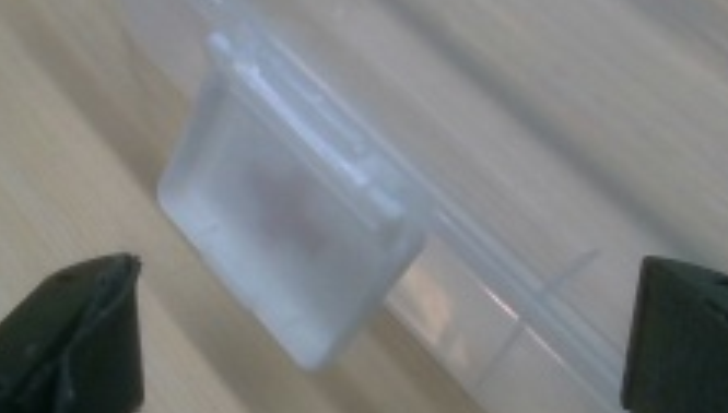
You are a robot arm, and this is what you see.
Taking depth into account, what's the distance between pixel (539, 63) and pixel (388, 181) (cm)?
A straight line from pixel (539, 63) to pixel (388, 181) would be 15.7 cm long.

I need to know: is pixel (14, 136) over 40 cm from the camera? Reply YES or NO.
NO

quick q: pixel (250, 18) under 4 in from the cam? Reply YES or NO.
NO

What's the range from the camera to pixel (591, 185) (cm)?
From the viewpoint of this photo, pixel (591, 185) is 26.0 cm away.

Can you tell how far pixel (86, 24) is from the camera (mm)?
From the viewpoint of this photo, pixel (86, 24) is 286 mm away.

